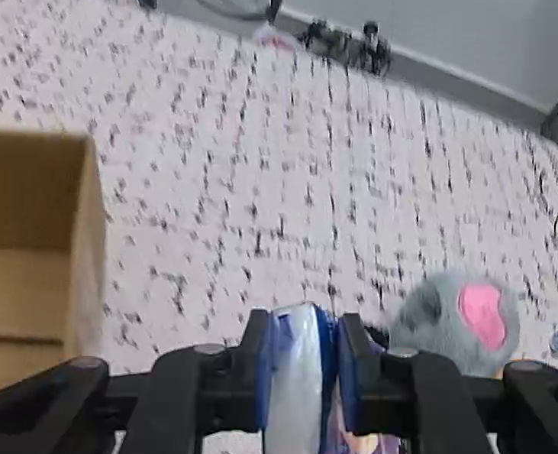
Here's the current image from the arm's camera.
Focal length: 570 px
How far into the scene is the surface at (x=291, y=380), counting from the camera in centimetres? Roughly 12.4 centimeters.
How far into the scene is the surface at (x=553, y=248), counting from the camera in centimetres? Roughly 50.9 centimeters.
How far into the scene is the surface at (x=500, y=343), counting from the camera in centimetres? Roughly 33.6 centimeters.
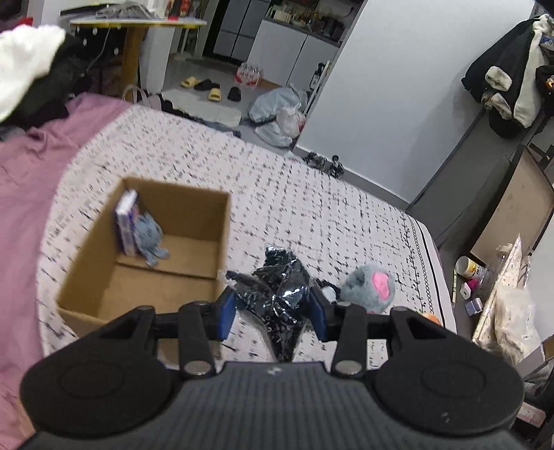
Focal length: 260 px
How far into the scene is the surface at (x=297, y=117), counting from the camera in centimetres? Roughly 145.6 centimeters.
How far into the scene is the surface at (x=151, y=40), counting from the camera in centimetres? Roughly 112.5 centimeters.
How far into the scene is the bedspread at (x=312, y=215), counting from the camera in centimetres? Roughly 51.3 centimeters.
